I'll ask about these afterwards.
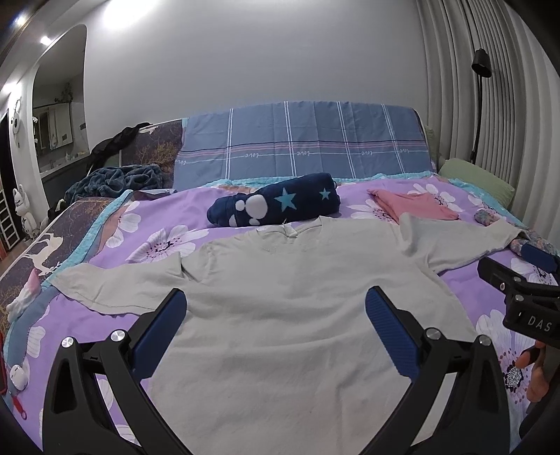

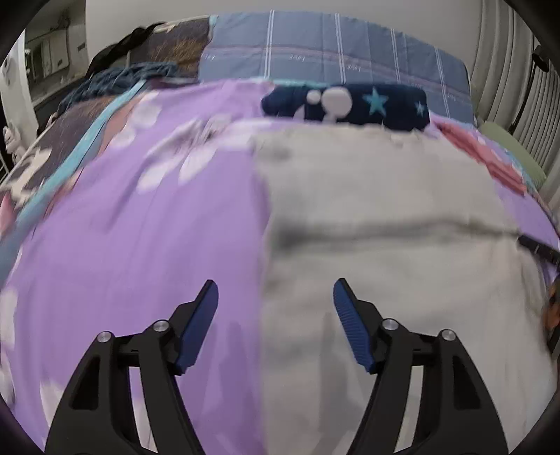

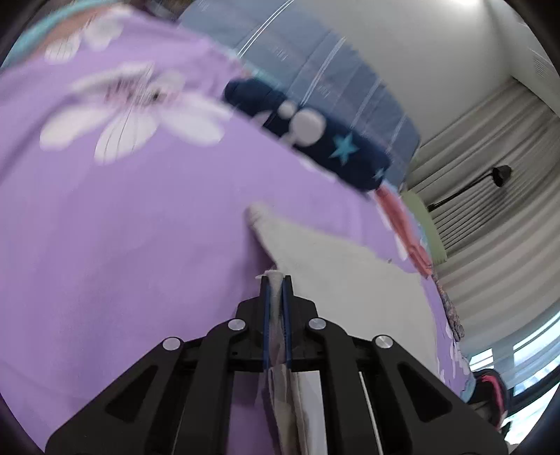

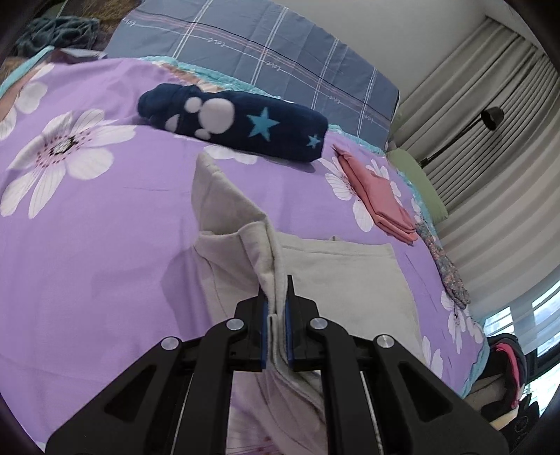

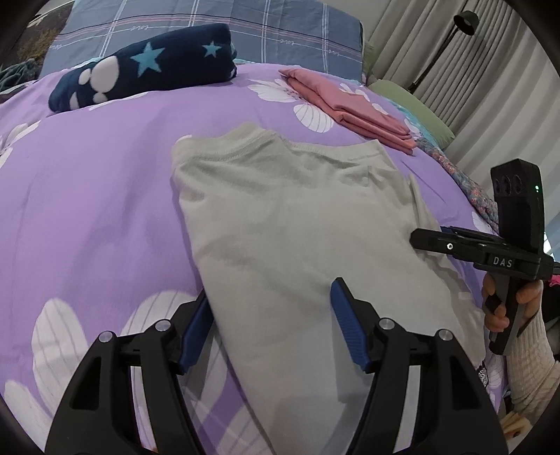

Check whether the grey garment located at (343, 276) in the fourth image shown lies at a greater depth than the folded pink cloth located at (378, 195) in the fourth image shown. nope
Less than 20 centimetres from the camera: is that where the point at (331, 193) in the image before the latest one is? nope
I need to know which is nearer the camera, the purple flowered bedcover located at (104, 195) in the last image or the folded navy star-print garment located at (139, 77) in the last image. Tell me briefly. It looks like the purple flowered bedcover is nearer.
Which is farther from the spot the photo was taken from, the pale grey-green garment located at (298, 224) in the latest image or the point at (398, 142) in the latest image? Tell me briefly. The point at (398, 142) in the latest image sits farther back.
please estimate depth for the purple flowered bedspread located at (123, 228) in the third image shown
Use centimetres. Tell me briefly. 10.6 centimetres, roughly.
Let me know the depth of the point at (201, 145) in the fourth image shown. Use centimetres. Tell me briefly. It's 31.3 centimetres away.
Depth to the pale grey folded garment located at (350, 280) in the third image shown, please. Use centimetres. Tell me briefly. About 20.7 centimetres from the camera.
